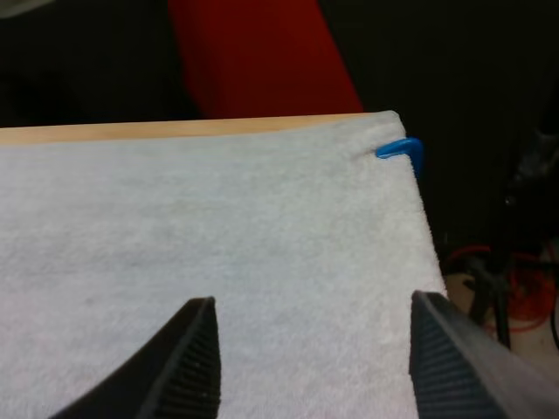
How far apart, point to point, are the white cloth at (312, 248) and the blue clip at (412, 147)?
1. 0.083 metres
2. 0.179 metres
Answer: 2
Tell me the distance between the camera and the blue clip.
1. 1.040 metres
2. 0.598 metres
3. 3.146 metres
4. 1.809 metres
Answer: 2
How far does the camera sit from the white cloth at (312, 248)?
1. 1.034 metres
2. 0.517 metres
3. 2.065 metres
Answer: 2
